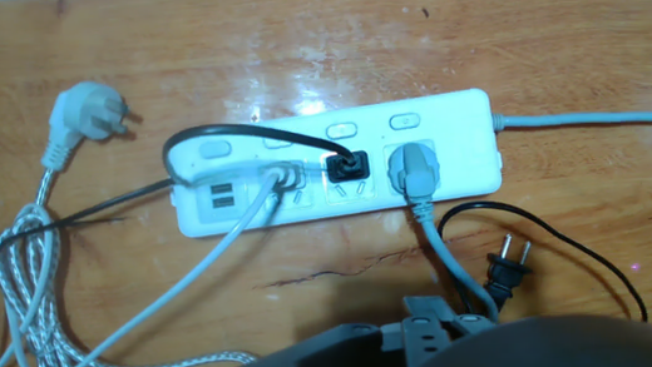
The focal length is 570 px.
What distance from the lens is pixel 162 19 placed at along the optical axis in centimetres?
40.7

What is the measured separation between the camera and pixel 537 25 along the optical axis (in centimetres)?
40.9

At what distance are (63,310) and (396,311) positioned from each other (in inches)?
9.14

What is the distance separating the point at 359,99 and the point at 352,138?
45mm

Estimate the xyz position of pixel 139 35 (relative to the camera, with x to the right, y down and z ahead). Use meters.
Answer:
(-0.133, -0.106, 0.407)

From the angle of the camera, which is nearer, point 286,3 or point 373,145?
point 373,145

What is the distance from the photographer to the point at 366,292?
0.40 metres

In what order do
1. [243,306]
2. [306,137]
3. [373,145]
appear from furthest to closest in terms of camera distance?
[243,306], [373,145], [306,137]

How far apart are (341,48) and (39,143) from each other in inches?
8.84

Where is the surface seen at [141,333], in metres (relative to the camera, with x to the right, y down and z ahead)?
(-0.129, 0.105, 0.397)

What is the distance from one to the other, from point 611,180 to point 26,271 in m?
0.41

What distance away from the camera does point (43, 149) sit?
1.321 ft

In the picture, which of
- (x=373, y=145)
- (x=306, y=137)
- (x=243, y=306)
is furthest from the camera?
(x=243, y=306)

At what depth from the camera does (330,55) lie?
1.333 ft

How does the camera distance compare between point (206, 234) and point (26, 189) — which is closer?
point (206, 234)

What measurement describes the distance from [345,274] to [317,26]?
0.18m

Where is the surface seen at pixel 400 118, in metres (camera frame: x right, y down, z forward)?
(0.049, -0.043, 0.372)

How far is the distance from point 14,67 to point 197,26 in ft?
0.44

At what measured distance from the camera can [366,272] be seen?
39.9 cm

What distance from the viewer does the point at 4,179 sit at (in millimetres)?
402

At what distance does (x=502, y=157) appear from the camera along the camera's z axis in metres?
0.40

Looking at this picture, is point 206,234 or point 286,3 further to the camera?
point 286,3

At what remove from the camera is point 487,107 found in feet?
1.22
